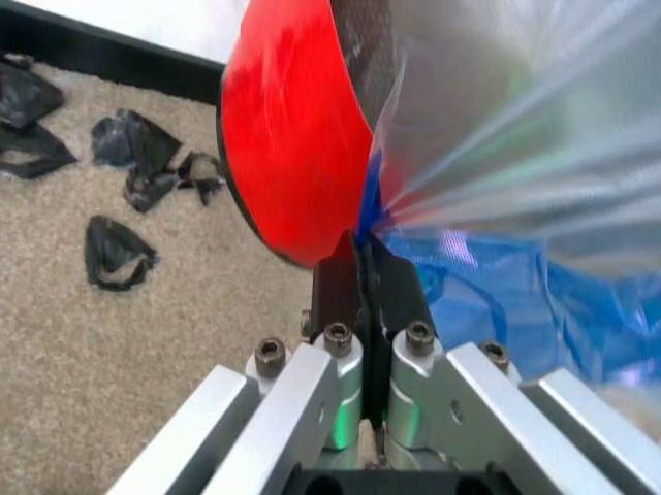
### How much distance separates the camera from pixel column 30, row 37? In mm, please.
From the lens, pixel column 30, row 37 is about 359 millimeters away.

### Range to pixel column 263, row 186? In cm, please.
The z-distance from the camera to pixel column 263, row 186 is 20.4 centimeters.

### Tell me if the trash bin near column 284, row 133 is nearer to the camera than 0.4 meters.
Yes.

